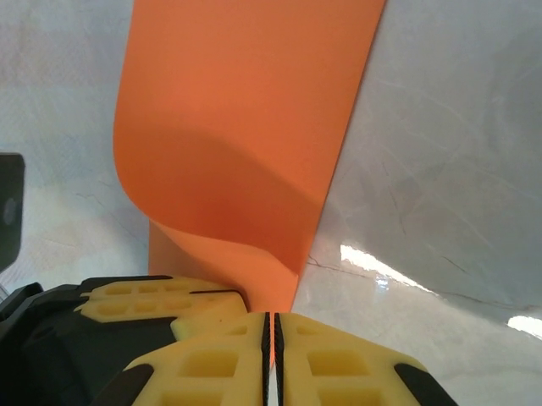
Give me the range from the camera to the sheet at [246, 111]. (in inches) 4.6 in.
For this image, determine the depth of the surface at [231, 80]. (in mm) Roughly 117 mm from the viewpoint.
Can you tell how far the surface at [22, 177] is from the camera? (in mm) Close to 134 mm.
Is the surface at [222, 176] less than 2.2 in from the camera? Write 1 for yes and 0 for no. 0
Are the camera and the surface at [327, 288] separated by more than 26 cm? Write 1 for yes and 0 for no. 0
